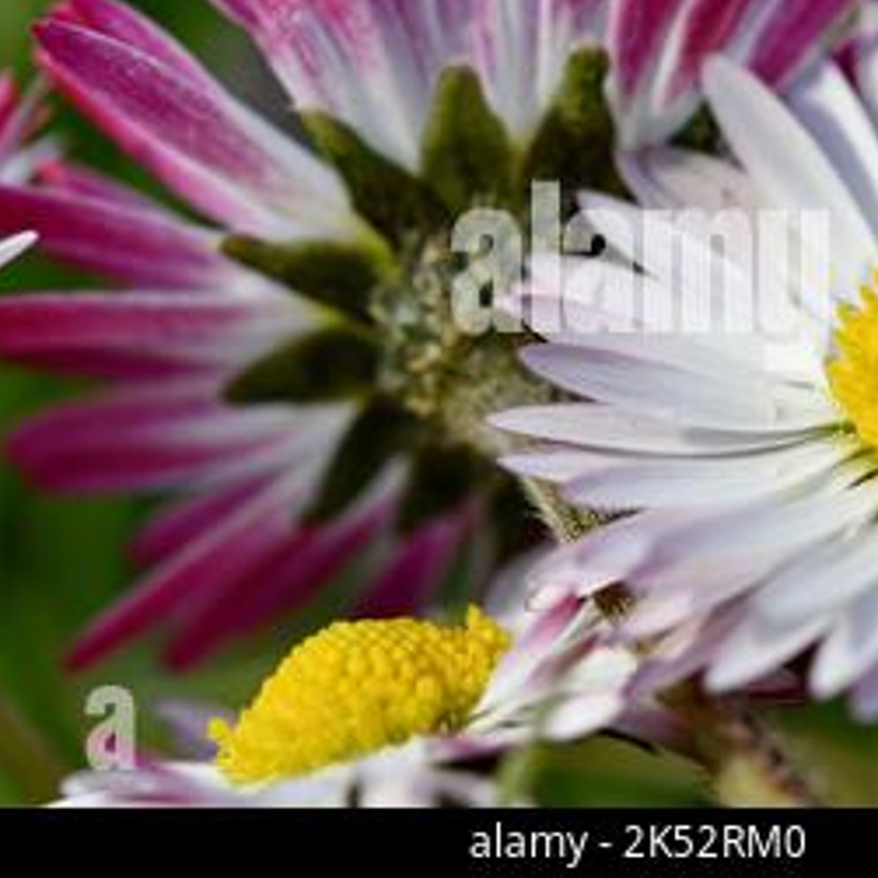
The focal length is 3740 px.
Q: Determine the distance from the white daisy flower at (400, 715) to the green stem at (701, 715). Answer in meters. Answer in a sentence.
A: The green stem at (701, 715) lies at a distance from the white daisy flower at (400, 715) of about 0.008 m.
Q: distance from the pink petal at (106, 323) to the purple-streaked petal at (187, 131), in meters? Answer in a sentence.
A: Measured in 3D, the distance from the pink petal at (106, 323) to the purple-streaked petal at (187, 131) is 0.007 m.
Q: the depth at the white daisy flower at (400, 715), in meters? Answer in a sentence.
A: In this image, the depth of the white daisy flower at (400, 715) is roughly 0.087 m.
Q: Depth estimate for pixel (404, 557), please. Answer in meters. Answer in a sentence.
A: As far as I can tell, pixel (404, 557) is 0.113 m from the camera.
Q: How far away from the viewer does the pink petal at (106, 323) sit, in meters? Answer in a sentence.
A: Looking through the camera, the pink petal at (106, 323) is about 0.105 m away.
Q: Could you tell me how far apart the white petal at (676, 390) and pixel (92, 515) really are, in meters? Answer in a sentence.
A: The white petal at (676, 390) and pixel (92, 515) are 0.045 m apart.
